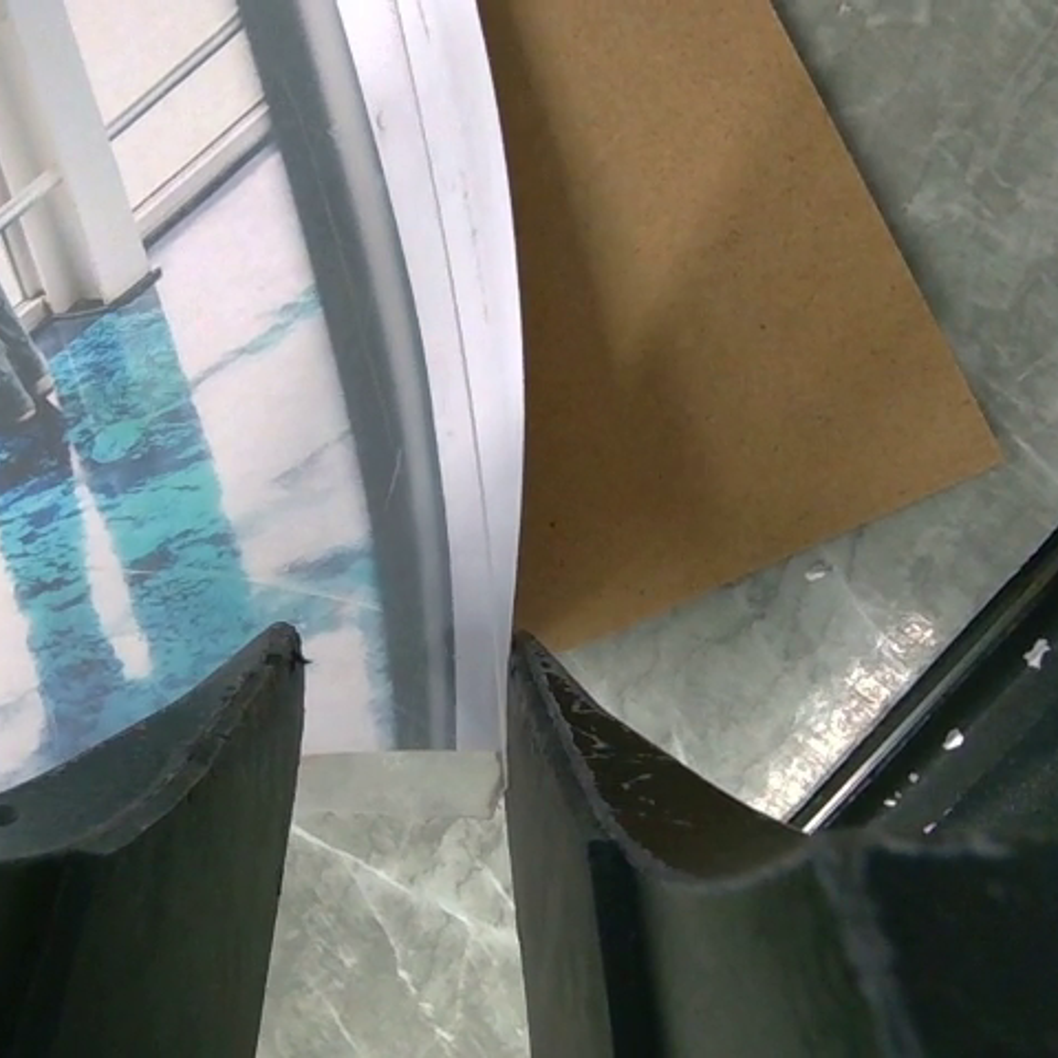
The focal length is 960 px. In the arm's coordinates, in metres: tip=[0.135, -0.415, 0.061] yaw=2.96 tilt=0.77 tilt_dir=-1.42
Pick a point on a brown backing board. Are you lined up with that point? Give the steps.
Brown backing board: at (750, 406)
Going straight down, the gripper lands at: (473, 590)
Offset right in the image ≈ 0.049 m
Offset up in the image ≈ 0.037 m
Image right, in the arm's axes = (cos(yaw), sin(yaw)) = (cos(2.96), sin(2.96)) = (-0.984, 0.181)
Image up, in the arm's axes = (-sin(yaw), cos(yaw)) = (-0.181, -0.984)
Move = offset right × image right + offset up × image up = 0.049 × (-0.984, 0.181) + 0.037 × (-0.181, -0.984) = (-0.055, -0.028) m
New position = tip + move = (0.135, -0.415) + (-0.055, -0.028) = (0.080, -0.443) m
Distance to move = √((-0.055)² + (-0.028)²) = 0.062 m
Lined up (within 0.02 m)? 0.062 ≥ 0.02, so no
